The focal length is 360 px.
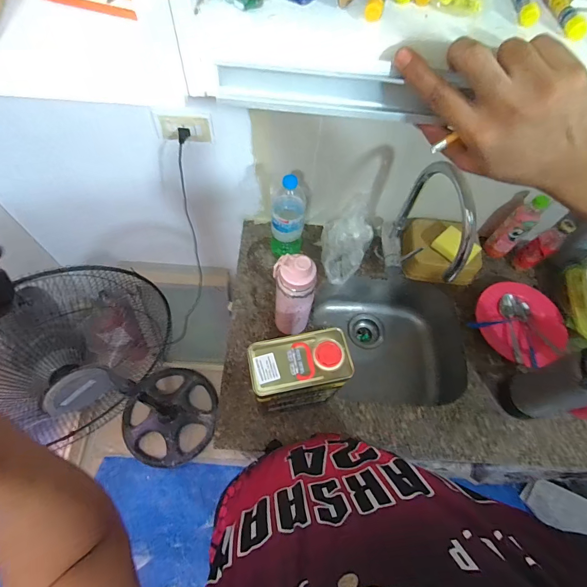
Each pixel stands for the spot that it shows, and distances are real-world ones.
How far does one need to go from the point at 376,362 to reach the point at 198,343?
2.690ft

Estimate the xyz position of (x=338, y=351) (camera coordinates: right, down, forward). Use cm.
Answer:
(7.5, 9.6, 59.4)

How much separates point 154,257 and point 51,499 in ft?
3.028

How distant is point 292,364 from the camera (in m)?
0.584

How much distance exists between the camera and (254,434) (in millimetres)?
750

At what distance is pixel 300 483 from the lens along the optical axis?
36.8cm

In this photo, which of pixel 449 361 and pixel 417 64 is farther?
pixel 449 361

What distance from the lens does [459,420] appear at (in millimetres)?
784

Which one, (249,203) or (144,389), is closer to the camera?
(249,203)

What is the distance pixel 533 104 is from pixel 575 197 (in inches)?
4.04

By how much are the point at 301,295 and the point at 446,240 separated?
0.419m

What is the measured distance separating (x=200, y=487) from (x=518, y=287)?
1324 millimetres

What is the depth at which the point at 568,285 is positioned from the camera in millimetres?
873

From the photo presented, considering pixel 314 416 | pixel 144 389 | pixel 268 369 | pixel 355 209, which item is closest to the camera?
pixel 268 369

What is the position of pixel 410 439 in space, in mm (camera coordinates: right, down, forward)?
(248, 310, 757)

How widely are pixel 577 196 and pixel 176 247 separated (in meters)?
0.998

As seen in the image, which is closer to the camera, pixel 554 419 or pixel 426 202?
pixel 554 419

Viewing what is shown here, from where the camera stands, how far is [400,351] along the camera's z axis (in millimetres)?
1041

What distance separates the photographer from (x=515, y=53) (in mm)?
266

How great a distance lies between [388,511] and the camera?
300mm

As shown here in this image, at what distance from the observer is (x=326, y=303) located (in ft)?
3.598

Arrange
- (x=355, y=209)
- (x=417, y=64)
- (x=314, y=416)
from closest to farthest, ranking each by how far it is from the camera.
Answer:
(x=417, y=64) → (x=314, y=416) → (x=355, y=209)

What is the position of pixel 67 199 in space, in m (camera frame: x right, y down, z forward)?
(-0.611, -0.256, 0.966)
